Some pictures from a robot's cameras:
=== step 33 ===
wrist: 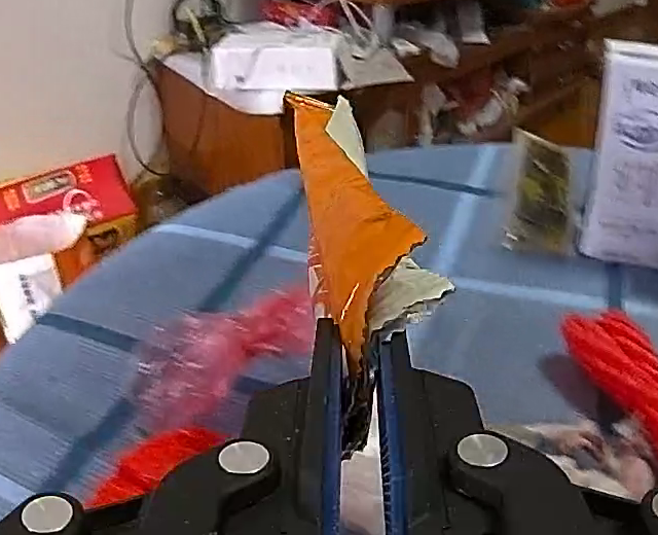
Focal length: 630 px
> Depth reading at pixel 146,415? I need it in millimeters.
about 280 millimetres
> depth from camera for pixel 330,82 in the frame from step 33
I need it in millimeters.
about 1162 millimetres
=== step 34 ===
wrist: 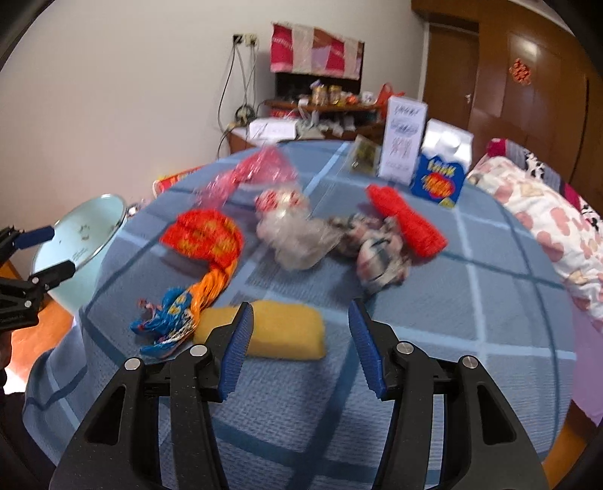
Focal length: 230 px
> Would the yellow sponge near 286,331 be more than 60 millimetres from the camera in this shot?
yes
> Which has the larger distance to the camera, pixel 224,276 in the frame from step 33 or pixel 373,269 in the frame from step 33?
pixel 224,276 in the frame from step 33
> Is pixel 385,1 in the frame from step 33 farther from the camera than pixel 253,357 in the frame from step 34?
yes
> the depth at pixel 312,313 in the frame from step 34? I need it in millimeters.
about 140 millimetres
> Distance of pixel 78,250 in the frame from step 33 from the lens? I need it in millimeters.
about 1104 millimetres
